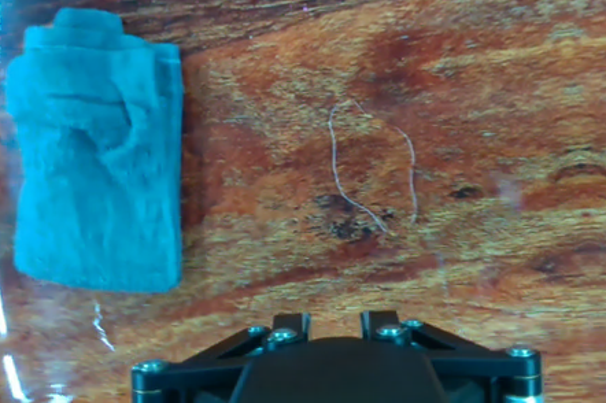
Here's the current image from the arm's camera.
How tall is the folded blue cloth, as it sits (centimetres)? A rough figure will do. Roughly 6 centimetres
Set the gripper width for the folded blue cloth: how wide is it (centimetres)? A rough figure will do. Roughly 11 centimetres
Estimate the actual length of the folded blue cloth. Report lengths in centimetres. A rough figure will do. Roughly 20 centimetres
